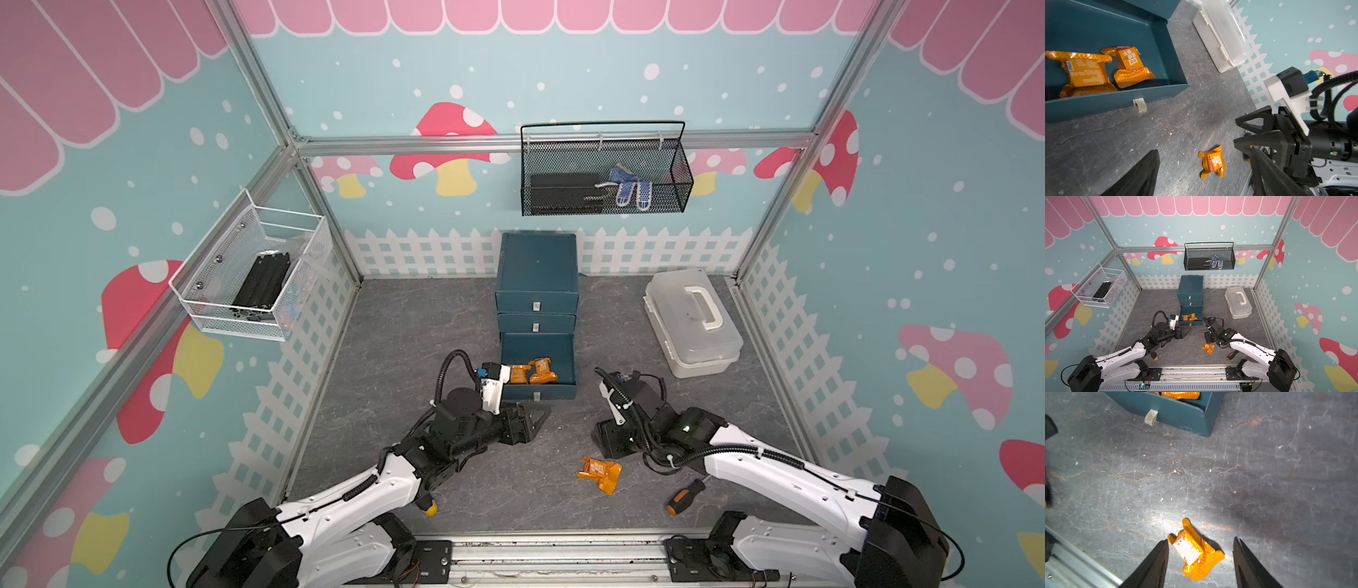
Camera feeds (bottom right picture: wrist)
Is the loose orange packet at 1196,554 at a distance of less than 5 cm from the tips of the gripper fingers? No.
